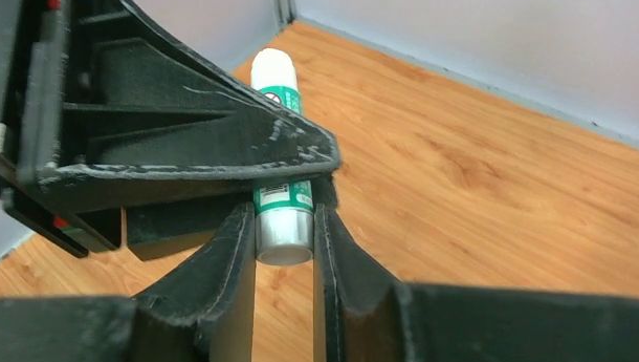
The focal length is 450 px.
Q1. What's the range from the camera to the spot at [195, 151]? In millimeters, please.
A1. 133 millimeters

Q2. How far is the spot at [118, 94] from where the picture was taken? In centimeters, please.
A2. 13.9 centimeters

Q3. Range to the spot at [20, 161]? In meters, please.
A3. 0.114 meters

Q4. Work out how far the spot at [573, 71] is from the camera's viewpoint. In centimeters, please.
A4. 63.5 centimeters

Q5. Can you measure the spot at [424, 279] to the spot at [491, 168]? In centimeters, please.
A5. 19.1 centimeters

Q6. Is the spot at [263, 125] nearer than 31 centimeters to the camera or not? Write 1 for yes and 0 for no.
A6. 1

